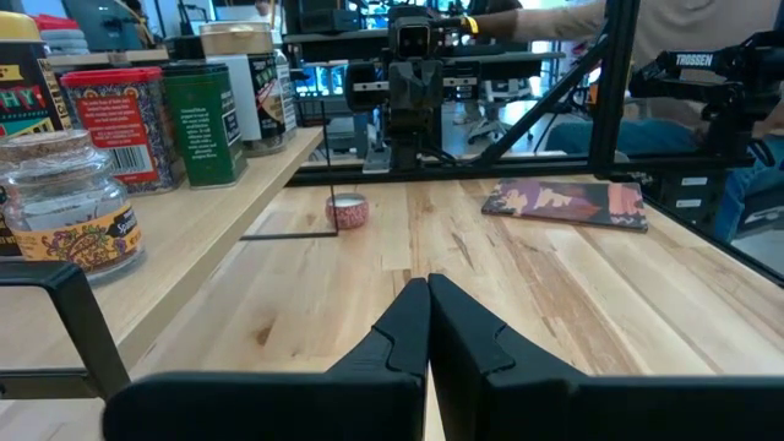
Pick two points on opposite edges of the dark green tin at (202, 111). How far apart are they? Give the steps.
Physical span ≈ 8.1 cm
Endpoints: (192, 62), (218, 185)
Span in pixels = √((218 − 192)² + (185 − 62)²) = 126 px
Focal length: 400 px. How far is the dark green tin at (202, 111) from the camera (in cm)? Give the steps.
Depth = focal length × physical span / span in pixels = 400 × 8.1 / 126 = 25.7 cm
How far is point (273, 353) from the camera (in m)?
0.341
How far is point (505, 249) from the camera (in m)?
0.490
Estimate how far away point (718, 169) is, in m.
0.739
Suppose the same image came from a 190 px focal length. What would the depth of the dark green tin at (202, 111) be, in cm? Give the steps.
Depth = focal length × physical span / span in pixels = 190 × 8.1 / 126 = 12.2 cm
